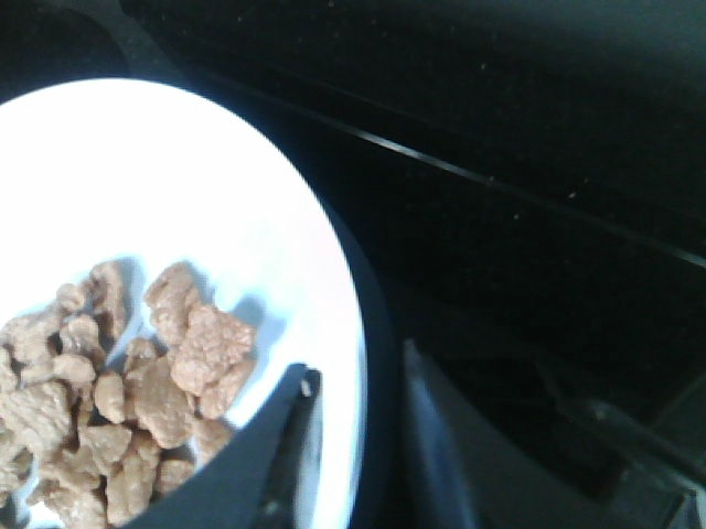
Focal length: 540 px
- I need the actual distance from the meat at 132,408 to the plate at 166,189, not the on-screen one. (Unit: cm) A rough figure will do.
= 7
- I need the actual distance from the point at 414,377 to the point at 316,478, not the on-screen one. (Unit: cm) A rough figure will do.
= 4
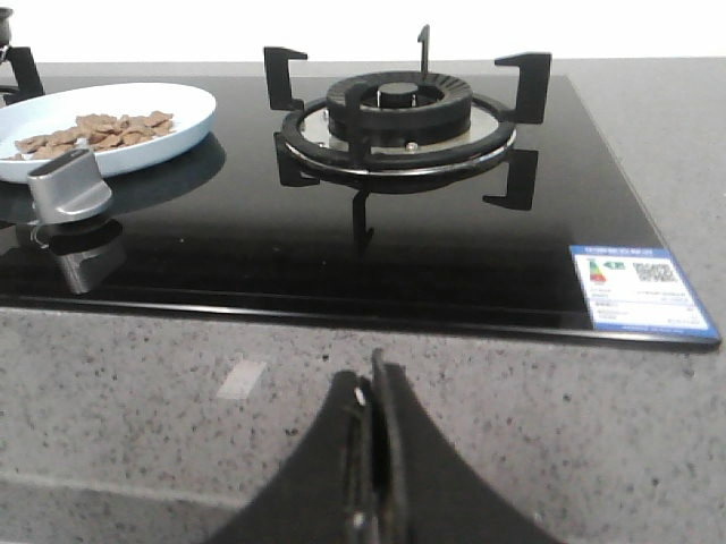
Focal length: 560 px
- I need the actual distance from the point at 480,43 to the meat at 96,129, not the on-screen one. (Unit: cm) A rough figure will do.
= 44
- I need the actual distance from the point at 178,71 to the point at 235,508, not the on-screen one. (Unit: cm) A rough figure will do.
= 61
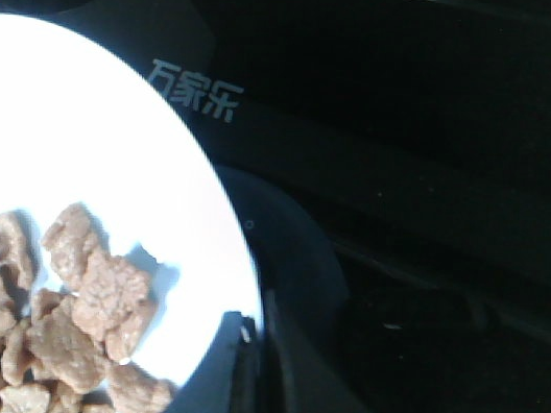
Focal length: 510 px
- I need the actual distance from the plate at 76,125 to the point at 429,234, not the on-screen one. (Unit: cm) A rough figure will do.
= 12
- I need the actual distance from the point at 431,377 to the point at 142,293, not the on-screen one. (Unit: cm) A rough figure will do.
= 9
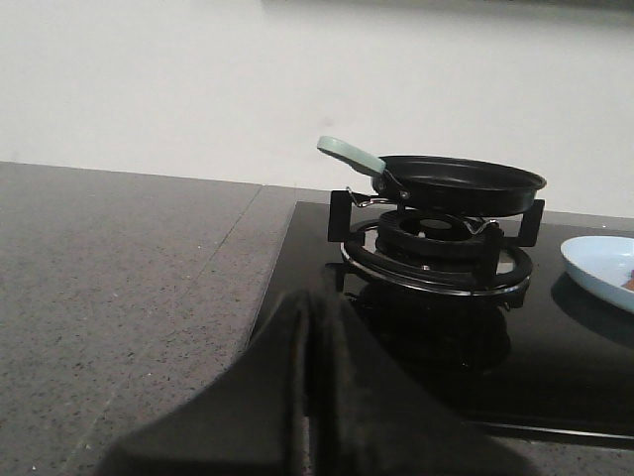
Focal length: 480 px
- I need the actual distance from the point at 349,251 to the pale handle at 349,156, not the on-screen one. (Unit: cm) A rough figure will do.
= 12
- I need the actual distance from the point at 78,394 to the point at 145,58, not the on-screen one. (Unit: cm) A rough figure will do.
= 56
